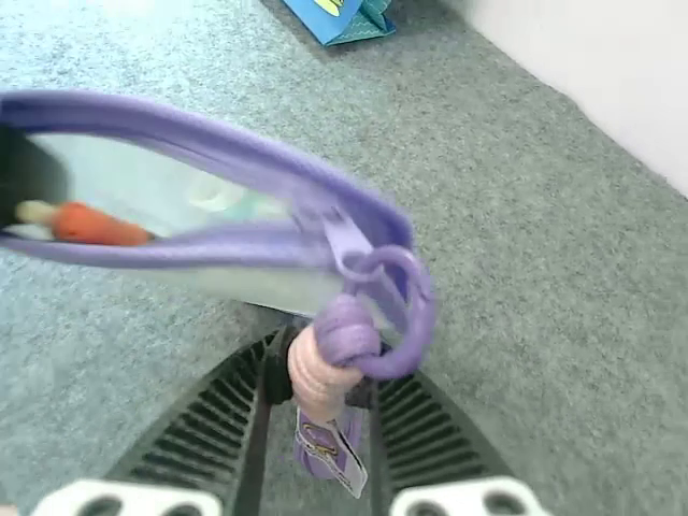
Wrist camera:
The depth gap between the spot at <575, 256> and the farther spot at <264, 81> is 6.3 centimeters.
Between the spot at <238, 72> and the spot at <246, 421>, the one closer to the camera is the spot at <246, 421>.
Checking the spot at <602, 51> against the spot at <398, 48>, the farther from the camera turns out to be the spot at <398, 48>.
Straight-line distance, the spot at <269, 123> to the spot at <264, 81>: 5.0 centimeters.
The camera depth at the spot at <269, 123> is 39.8 centimeters.
